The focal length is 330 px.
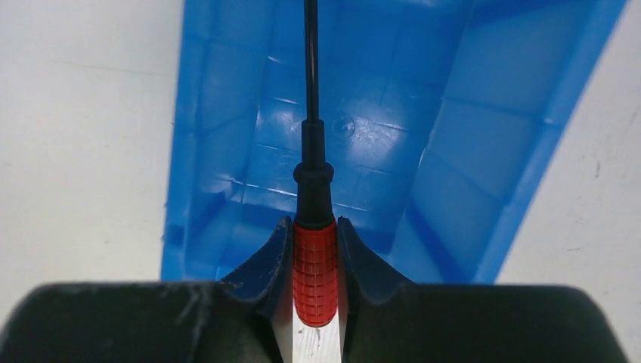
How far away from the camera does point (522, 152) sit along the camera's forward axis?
137 millimetres

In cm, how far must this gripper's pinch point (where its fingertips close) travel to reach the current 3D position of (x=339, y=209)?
10.8

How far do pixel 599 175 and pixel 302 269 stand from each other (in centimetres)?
25.2

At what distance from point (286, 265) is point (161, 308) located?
5.8cm

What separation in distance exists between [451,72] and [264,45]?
0.419ft

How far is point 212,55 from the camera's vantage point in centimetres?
14.0

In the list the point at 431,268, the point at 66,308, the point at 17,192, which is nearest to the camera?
the point at 66,308

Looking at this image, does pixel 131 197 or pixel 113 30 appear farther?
pixel 131 197

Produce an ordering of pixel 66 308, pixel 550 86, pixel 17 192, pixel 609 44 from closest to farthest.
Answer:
1. pixel 66 308
2. pixel 550 86
3. pixel 609 44
4. pixel 17 192

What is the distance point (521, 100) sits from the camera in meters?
0.145

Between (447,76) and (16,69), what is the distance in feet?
0.990

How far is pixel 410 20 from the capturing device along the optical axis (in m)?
0.216

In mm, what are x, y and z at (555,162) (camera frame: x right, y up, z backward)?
(177, 17, -244)

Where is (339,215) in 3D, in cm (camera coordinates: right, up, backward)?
(1.4, -2.4, -25.8)

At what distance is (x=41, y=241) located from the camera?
26.6 centimetres

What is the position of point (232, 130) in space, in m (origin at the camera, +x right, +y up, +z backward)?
(-0.051, 0.031, -0.189)

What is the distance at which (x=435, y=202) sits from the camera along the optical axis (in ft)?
0.682

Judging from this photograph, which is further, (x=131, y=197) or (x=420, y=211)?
(x=131, y=197)

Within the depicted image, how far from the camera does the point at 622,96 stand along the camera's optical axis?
229mm

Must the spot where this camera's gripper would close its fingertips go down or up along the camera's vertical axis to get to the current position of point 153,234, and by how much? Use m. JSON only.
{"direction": "down", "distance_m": 0.023}

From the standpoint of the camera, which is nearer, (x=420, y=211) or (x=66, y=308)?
(x=66, y=308)

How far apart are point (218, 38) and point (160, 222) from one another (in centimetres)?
17.4

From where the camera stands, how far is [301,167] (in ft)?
0.418

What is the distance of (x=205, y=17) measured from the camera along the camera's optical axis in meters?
0.127

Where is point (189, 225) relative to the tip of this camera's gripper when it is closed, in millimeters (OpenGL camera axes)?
(-61, -2, -4)

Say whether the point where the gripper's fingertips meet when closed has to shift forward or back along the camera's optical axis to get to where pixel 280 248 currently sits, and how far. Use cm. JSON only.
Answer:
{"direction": "back", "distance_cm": 4.6}

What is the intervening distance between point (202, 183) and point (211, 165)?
0.039 ft
